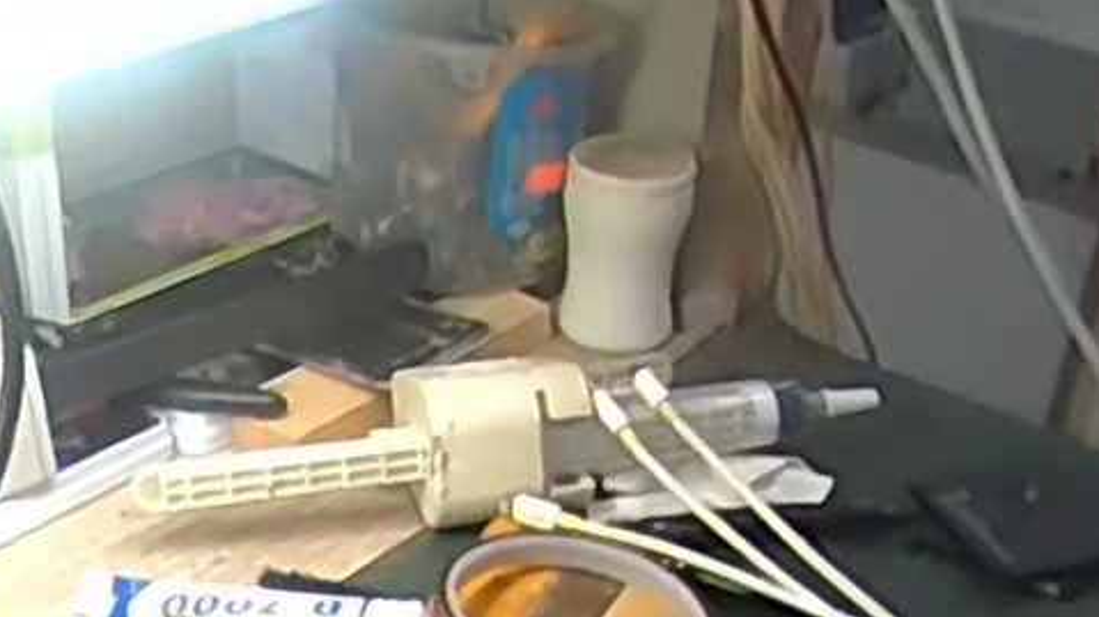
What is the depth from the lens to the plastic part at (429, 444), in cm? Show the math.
Edges: (162, 462), (590, 415)
Real size parallel to the image plane ≈ 15.4 cm
Size in the image = sqrt((590 - 162)^2 + (462 - 415)^2) = 431 px
Focal length ≈ 1580 px
Distance = focal length * real size / size in the image = 1580 * 15.4 / 431 = 56.5 cm
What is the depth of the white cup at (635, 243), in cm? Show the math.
Edges: (638, 135), (602, 352)
Real size parallel to the image plane ≈ 9.5 cm
Size in the image = sqrt((638 - 602)^2 + (352 - 135)^2) = 220 px
Distance = focal length * real size / size in the image = 1580 * 9.5 / 220 = 68.2 cm
